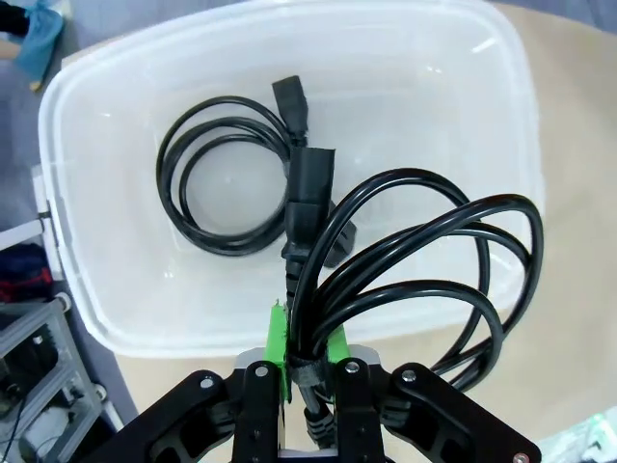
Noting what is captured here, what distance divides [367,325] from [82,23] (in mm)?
1531

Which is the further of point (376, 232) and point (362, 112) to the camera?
point (376, 232)

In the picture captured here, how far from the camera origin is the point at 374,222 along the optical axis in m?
0.311

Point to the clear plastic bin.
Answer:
[106, 309]

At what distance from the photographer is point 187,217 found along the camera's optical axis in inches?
11.21

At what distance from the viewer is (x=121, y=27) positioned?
1017mm

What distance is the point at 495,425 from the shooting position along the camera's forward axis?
0.076 metres

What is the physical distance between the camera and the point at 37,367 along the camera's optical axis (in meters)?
1.045

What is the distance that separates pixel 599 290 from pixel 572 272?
2.81 inches

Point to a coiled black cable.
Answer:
(414, 269)

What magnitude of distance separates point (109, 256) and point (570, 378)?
585mm

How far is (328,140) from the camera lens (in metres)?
0.294

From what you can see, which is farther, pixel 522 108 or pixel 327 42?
pixel 327 42

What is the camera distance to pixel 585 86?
0.926 ft

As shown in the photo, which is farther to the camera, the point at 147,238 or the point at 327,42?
the point at 147,238

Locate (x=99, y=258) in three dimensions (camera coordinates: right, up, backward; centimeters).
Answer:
(-16.1, -1.5, -23.6)

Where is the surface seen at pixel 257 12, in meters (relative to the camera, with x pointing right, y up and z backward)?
(-0.030, 0.133, -0.174)

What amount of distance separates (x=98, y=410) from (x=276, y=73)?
1.684 m

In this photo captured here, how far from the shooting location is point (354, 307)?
12.5cm
